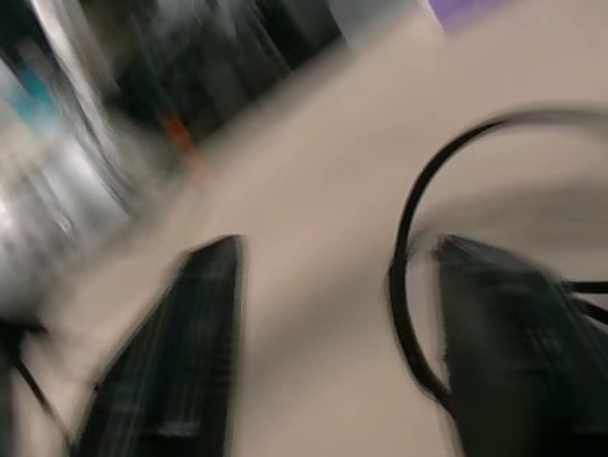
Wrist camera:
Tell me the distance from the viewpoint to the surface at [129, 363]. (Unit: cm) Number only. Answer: 6.6
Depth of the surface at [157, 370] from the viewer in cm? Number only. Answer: 6.5
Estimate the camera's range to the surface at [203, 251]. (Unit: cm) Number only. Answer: 9.0
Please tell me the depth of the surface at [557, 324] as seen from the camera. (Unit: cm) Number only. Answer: 7.1
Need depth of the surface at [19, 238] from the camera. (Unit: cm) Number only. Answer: 26.4
